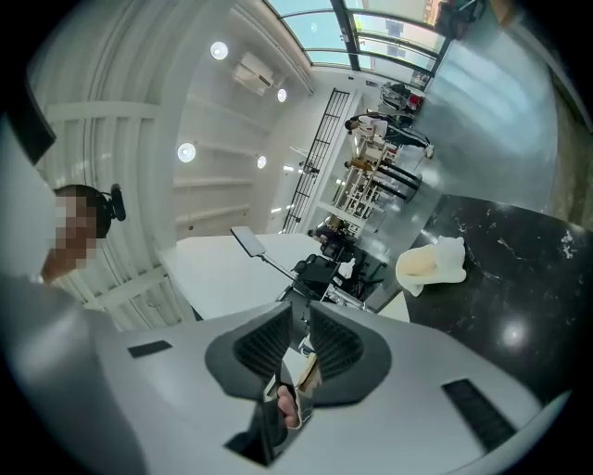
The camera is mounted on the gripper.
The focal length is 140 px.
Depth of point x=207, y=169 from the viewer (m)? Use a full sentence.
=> Looking through the camera, point x=207, y=169 is about 4.37 m away.
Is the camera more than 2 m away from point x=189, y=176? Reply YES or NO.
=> YES
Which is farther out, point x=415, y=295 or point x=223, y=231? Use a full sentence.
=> Of point x=415, y=295 and point x=223, y=231, the more distant from the viewpoint is point x=223, y=231.
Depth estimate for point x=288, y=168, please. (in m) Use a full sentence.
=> Point x=288, y=168 has a depth from the camera of 6.03 m.
